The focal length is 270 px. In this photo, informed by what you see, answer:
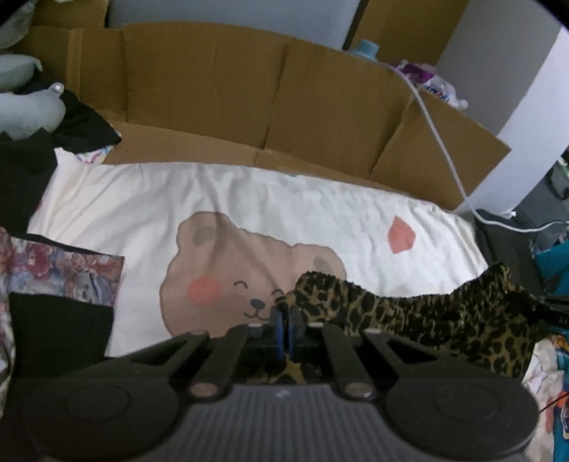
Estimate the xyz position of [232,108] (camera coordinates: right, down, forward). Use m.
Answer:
(-0.089, -0.247, 0.407)

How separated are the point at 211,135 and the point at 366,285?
0.382 meters

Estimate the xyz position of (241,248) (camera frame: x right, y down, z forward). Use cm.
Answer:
(-4.9, 0.0, 31.0)

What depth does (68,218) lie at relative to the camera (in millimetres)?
252

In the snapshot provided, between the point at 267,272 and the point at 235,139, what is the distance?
0.288 metres

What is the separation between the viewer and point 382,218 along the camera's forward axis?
1.348 ft

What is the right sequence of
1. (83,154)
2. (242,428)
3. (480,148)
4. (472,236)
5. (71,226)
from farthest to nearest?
(472,236) > (480,148) > (83,154) > (71,226) > (242,428)

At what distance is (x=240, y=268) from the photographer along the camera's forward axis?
296 mm

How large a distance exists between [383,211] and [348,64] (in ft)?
0.834

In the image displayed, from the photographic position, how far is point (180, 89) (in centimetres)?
37.7

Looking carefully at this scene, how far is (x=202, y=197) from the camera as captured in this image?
339mm

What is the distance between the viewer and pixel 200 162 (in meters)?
0.404

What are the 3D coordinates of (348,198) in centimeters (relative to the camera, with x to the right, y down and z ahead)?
(10.9, -8.4, 41.8)

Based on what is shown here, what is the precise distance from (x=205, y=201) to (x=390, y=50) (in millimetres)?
629

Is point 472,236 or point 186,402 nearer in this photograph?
point 186,402

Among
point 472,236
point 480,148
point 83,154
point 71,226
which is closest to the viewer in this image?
point 71,226

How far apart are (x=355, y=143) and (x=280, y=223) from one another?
22.0 cm

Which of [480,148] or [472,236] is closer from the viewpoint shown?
[480,148]

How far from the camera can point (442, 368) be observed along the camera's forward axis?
0.061 m

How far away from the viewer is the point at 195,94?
1.265 ft

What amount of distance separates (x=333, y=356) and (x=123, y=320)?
9.41 inches

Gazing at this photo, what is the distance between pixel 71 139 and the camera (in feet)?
0.957

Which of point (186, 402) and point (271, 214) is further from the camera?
point (271, 214)
